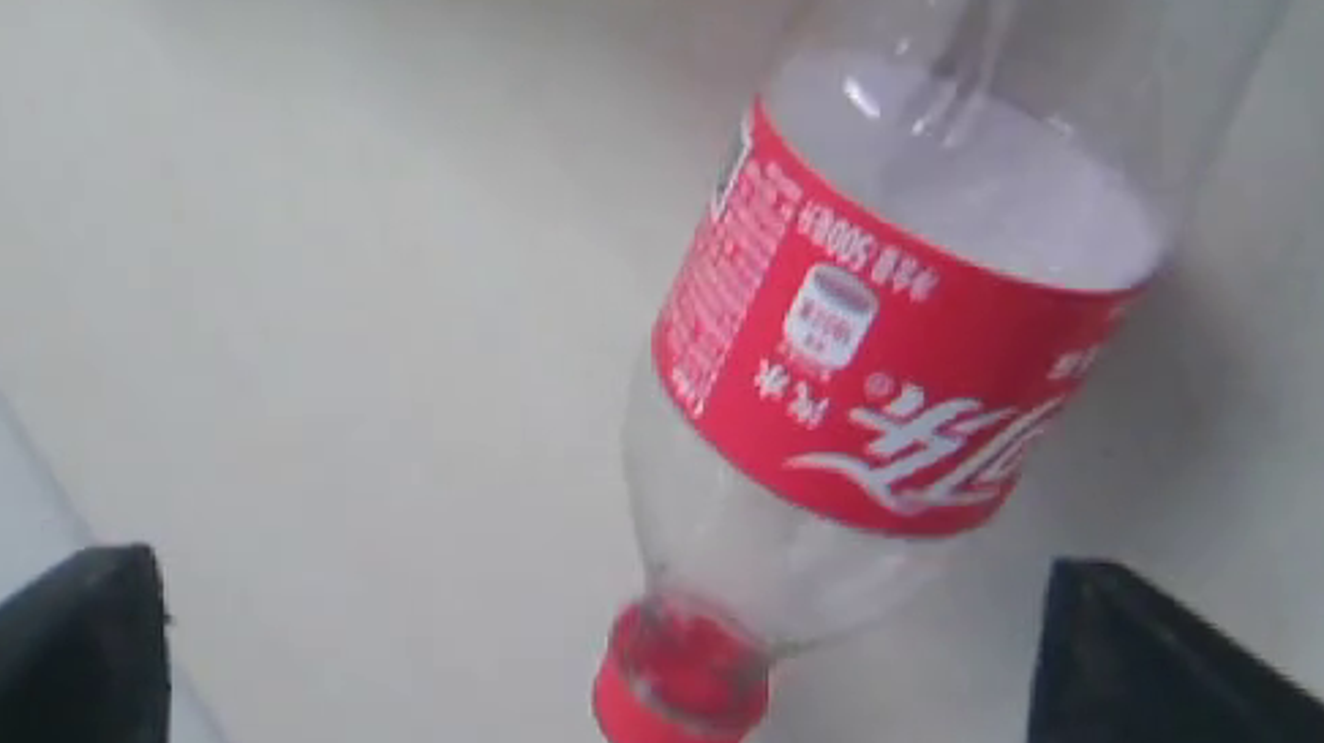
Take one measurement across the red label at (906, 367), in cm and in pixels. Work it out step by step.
Physical span ≈ 5.5 cm
Edge pixels: (688, 260), (1039, 433)
Apparent span = sqrt((1039 - 688)^2 + (433 - 260)^2) = 391 px
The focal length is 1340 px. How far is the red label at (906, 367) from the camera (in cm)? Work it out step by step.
Distance from the camera = focal length * physical span / apparent span = 1340 * 5.5 / 391 = 18.8 cm
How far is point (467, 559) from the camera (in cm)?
31.5
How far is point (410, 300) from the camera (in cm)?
29.5
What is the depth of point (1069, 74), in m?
0.16
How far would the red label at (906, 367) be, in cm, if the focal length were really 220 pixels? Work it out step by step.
Distance from the camera = focal length * physical span / apparent span = 220 * 5.5 / 391 = 3.1 cm
